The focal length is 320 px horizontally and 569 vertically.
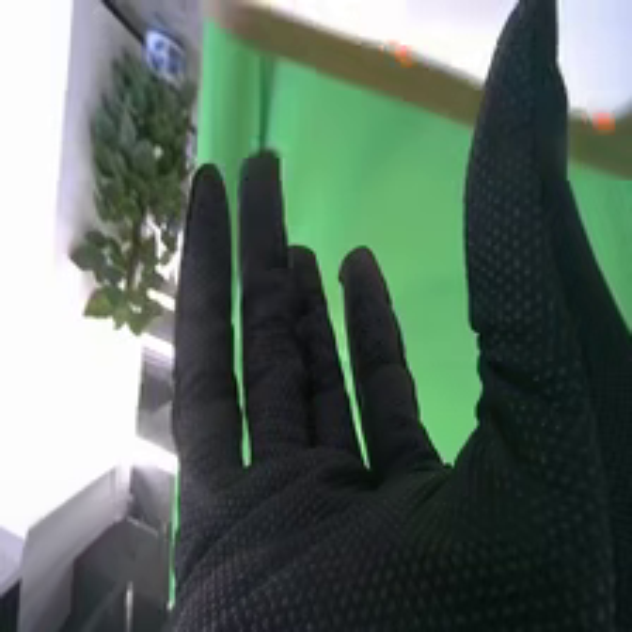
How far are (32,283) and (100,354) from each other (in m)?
0.625

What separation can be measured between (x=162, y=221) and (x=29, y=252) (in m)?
0.873

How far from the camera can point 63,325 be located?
8.052 ft

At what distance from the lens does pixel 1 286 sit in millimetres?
2143

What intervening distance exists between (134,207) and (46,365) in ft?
3.027

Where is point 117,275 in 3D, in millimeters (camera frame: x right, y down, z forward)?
(-1642, -178, 2575)

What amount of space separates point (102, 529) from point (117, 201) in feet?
6.227

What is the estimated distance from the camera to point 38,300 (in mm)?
2295

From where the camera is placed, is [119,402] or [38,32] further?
[119,402]

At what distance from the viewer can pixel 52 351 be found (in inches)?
95.04

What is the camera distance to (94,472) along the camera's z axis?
292.3 centimetres

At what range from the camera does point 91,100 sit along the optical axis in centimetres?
240.2

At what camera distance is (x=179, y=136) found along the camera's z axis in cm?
267.0

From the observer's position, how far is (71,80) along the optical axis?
2281 millimetres

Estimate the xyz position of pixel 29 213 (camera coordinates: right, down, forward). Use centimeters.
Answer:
(-201.5, -39.6, 220.1)

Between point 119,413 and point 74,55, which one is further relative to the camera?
point 119,413

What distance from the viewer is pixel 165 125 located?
2587 mm

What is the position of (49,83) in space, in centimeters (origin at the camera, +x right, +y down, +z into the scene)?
(-187.7, -90.4, 220.1)

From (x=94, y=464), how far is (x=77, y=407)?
1.386ft

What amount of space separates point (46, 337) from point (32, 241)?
412mm

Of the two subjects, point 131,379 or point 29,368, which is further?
point 131,379
